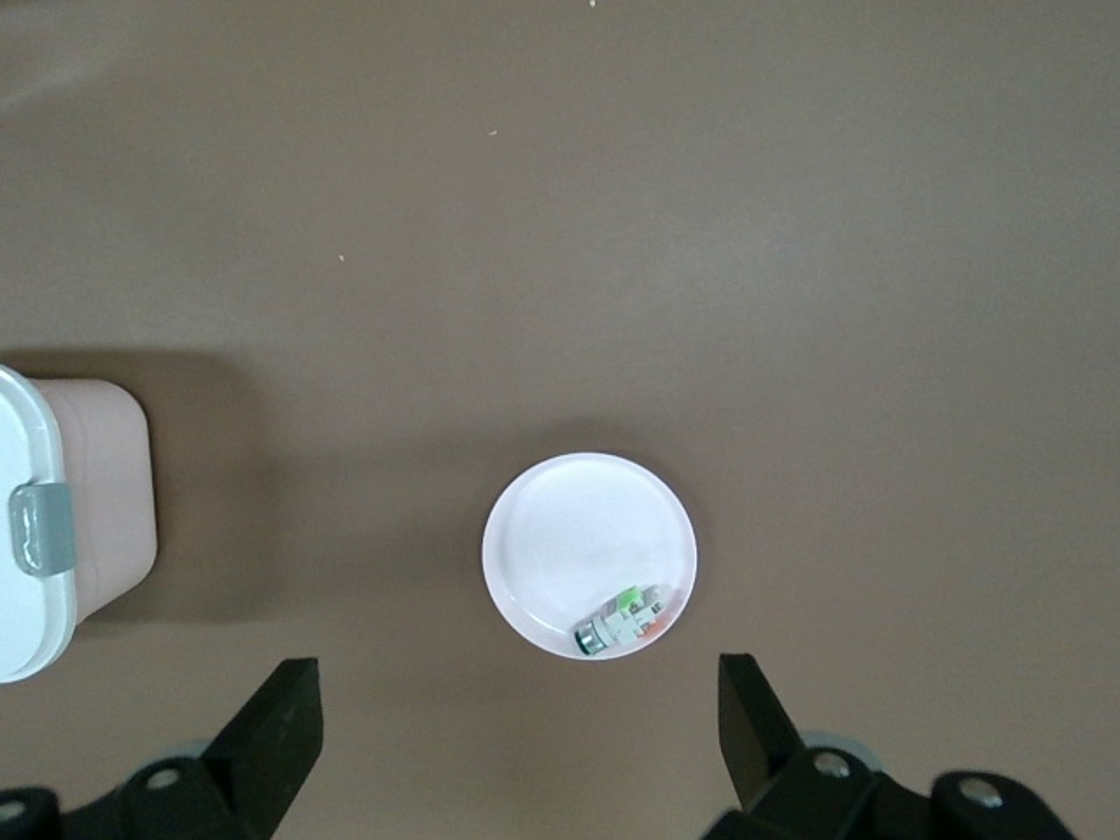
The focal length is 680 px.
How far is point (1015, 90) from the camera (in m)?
0.523
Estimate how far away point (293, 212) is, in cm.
58.2
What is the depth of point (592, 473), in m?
0.585
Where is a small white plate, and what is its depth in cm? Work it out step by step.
Pixel: (585, 525)
Opposite edges: (483, 556), (695, 556)
Span in the image = 695 - 483 = 212 px
Real span ≈ 18.3 cm
Distance from the camera = focal length * real span / span in the image = 680 * 18.3 / 212 = 58.7 cm
